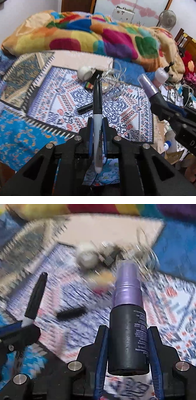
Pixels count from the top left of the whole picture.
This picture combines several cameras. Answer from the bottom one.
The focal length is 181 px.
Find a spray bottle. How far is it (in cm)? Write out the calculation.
Position in the image: (129, 322)
Edge pixels: (109, 319), (146, 317)
Apparent span = sqrt((146 - 109)^2 + (319 - 317)^2) = 37 px
Actual span: about 2.5 cm
Depth = focal length * actual span / apparent span = 181 * 2.5 / 37 = 12.2 cm
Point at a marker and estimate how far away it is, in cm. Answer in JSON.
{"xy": [36, 296], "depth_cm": 16.5}
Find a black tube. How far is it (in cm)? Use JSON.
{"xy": [71, 313], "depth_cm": 24.4}
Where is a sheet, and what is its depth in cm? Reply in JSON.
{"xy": [189, 305], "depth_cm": 21.1}
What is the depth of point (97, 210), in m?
0.411
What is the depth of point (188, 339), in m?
0.189
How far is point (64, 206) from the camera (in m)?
0.436
